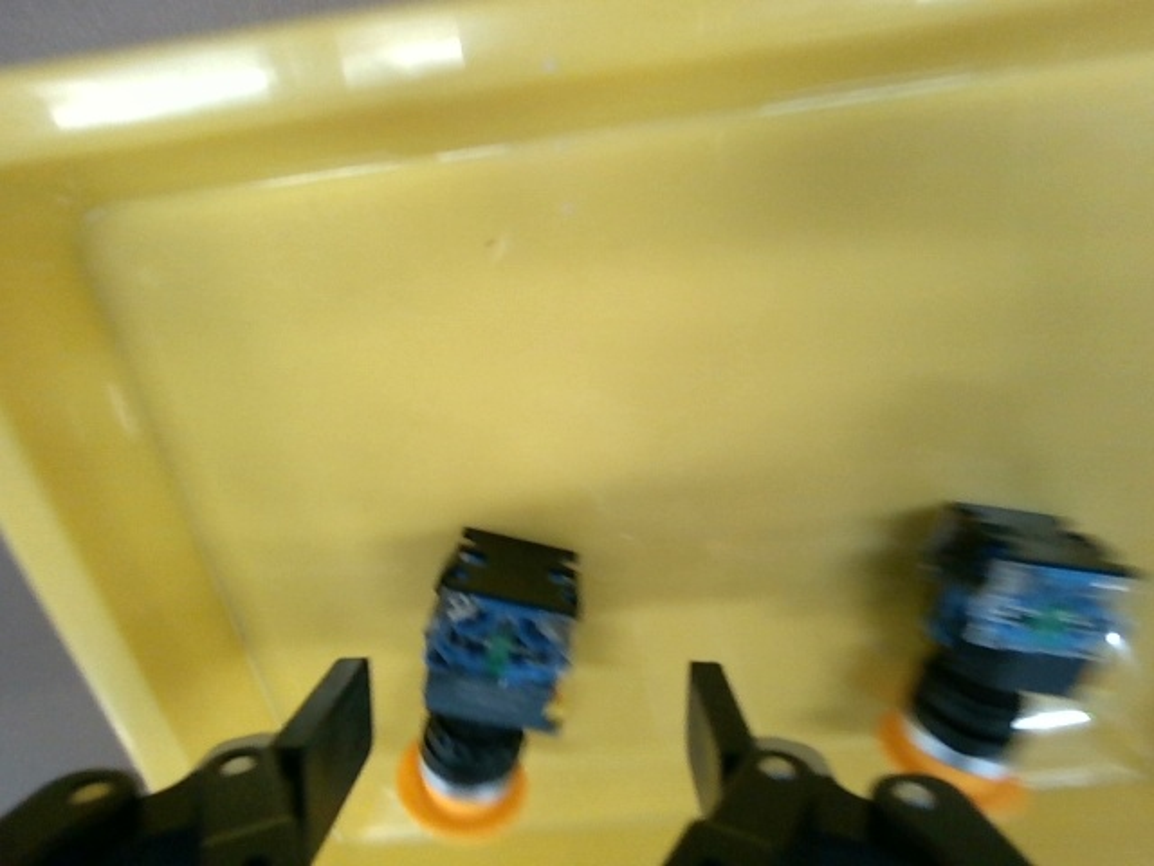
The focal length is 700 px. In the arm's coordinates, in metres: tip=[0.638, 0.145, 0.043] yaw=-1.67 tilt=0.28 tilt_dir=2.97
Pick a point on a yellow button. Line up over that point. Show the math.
Yellow button: at (500, 657)
Going straight down, the gripper lands at: (538, 659)
Error right in the picture ≈ -0.009 m
Error up in the picture ≈ 0.000 m
Picture right, in the arm's axes = (cos(yaw), sin(yaw)) = (cos(-1.67), sin(-1.67)) = (-0.099, -0.995)
Picture up, in the arm's axes = (-sin(yaw), cos(yaw)) = (0.995, -0.099)
Move = error right · picture right + error up · picture up = -0.009 · (-0.099, -0.995) + 0.000 · (0.995, -0.099) = (0.001, 0.009) m
Goal = tip + move = (0.638, 0.145) + (0.001, 0.009) = (0.639, 0.154) m
Length of the move = √(0.001² + 0.009²) = 0.009 m
Lined up before the move (within 0.02 m)? 0.009 < 0.02, so yes
